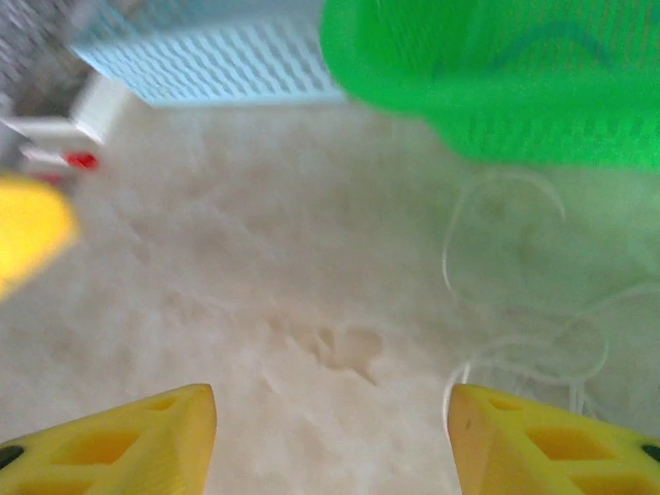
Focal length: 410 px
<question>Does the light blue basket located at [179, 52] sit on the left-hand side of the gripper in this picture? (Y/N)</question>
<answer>Y</answer>
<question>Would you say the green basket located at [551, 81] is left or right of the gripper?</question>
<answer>right</answer>
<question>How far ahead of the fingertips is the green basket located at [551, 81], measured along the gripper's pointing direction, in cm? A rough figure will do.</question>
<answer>6 centimeters</answer>
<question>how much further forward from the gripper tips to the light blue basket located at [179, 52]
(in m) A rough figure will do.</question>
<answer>0.26 meters</answer>
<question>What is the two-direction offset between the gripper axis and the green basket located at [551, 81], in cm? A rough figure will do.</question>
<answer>right: 7 centimeters and up: 7 centimeters</answer>
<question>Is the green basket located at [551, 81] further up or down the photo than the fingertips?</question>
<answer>up</answer>
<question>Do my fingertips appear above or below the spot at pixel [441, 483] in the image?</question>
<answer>above</answer>
